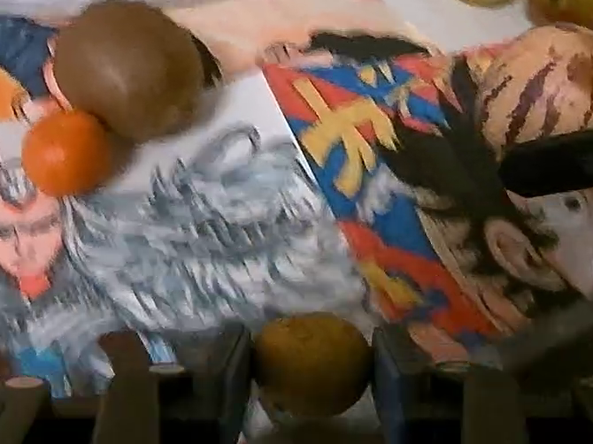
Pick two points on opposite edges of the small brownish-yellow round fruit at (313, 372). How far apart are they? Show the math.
True size ≈ 2.5 cm
Edges: (311, 314), (316, 419)
Apparent size = √((316 - 311)² + (419 - 314)²) = 105 px
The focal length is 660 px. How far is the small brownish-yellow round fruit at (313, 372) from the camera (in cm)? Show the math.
Depth = focal length × true size / apparent size = 660 × 2.5 / 105 = 15.7 cm
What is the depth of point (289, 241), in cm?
23.2
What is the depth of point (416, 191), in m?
0.253
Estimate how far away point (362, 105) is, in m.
0.284
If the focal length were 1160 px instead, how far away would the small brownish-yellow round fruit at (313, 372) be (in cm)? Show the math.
Depth = focal length × true size / apparent size = 1160 × 2.5 / 105 = 27.6 cm
